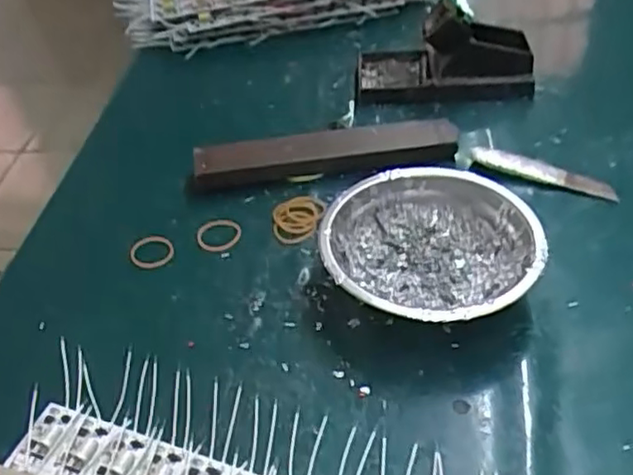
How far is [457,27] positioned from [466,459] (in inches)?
13.28

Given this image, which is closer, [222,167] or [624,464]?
[624,464]

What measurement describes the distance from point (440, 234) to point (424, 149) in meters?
0.081

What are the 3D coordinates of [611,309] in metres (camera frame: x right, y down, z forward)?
(0.172, 0.042, 0.393)

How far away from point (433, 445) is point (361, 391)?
0.159 ft

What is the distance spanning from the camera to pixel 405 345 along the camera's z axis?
383 mm

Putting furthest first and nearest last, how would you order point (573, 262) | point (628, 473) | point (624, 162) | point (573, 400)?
1. point (624, 162)
2. point (573, 262)
3. point (573, 400)
4. point (628, 473)

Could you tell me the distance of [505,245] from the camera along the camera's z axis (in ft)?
1.335

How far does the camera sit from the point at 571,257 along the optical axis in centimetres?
42.0

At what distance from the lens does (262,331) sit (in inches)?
15.63

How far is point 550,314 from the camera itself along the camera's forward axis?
1.274 ft

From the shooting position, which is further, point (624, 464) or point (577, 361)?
point (577, 361)

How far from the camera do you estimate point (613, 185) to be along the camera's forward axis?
0.460 meters

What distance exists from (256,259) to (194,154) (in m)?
0.107

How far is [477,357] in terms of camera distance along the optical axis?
377mm

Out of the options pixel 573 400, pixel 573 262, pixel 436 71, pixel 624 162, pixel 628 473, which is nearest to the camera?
pixel 628 473

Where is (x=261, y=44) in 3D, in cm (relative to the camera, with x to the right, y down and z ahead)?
(-5.0, -17.5, 59.9)

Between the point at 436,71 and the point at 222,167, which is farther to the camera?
the point at 436,71

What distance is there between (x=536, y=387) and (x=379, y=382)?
3.24 inches

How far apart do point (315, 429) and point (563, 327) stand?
0.510 feet

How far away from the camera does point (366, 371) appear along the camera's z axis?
37.0 cm

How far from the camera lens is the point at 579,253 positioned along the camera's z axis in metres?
0.424

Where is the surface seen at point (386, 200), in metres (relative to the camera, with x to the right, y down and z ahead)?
(0.046, -0.024, 0.434)
